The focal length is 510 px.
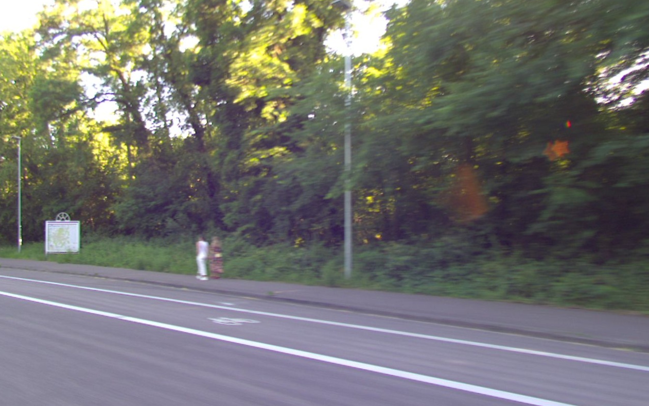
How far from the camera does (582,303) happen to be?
40.3 ft

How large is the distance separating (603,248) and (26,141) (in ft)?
138

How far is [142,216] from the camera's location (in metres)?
31.8

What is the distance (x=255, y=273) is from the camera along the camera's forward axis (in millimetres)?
18644

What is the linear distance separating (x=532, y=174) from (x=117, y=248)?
2232 centimetres

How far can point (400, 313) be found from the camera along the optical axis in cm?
1091

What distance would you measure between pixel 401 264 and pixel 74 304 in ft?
30.2

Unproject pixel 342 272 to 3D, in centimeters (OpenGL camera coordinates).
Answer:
(55, -222, -1689)

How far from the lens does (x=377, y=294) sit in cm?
1413

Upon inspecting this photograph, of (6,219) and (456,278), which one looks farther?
(6,219)

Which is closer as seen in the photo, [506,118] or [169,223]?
[506,118]

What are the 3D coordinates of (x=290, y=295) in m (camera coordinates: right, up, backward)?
(-0.93, -2.43, -13.80)

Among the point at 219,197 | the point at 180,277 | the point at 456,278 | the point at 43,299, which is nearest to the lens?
the point at 43,299

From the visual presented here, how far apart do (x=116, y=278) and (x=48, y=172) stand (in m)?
20.8

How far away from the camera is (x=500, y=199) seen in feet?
51.5

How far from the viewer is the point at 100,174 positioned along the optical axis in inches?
1519

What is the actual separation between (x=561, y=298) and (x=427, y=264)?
371 centimetres

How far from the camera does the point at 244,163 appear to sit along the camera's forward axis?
2258 centimetres

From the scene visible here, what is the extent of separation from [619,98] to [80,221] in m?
34.1

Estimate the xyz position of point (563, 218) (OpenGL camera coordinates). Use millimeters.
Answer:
(5867, -404, -13762)

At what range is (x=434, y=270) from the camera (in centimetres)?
1520

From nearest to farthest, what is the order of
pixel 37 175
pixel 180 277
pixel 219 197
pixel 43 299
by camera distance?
1. pixel 43 299
2. pixel 180 277
3. pixel 219 197
4. pixel 37 175

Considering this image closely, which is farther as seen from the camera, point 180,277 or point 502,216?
point 180,277
